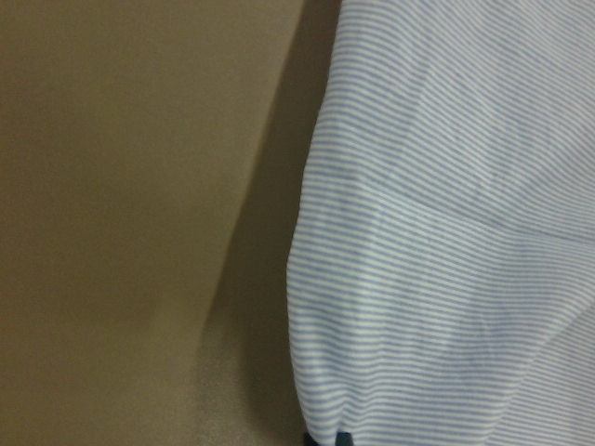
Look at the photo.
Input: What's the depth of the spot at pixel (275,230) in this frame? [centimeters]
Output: around 16.5 centimeters
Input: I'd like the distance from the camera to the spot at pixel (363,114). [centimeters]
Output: around 15.2 centimeters
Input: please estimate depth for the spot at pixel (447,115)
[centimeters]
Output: around 16.7 centimeters
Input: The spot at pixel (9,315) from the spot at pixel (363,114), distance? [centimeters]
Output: around 13.3 centimeters
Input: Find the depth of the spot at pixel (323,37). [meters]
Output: around 0.164 meters
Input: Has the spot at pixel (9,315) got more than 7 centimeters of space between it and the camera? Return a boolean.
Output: true
